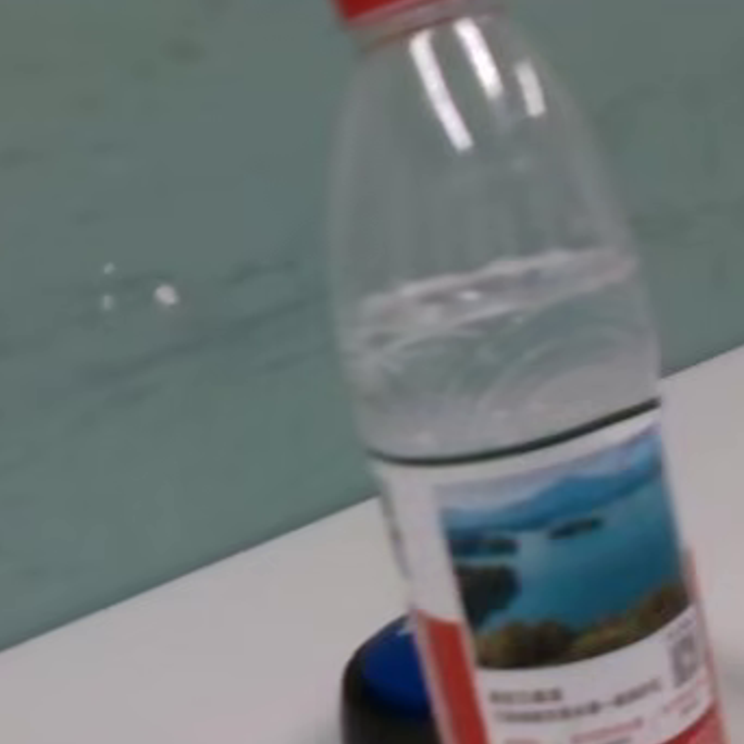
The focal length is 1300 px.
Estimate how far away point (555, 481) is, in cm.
25.0
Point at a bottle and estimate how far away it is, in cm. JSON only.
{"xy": [488, 299], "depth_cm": 24.4}
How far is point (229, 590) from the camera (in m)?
0.566
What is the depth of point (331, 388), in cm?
61.0
